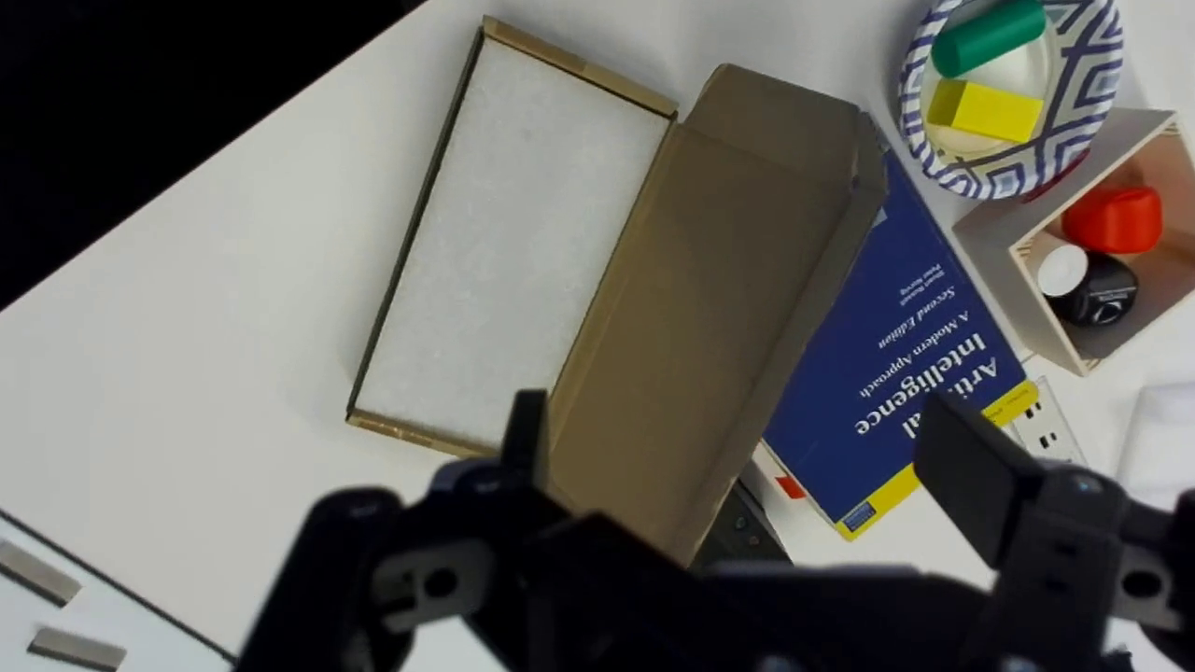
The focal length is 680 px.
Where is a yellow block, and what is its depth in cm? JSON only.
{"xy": [981, 110], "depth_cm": 46.5}
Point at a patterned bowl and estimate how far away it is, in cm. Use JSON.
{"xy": [990, 171], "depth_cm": 48.8}
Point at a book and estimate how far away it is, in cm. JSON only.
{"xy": [906, 342], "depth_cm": 49.4}
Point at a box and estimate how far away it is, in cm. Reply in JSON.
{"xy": [1139, 147], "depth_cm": 45.9}
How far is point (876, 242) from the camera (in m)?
0.467
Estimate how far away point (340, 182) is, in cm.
42.7
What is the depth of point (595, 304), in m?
0.466
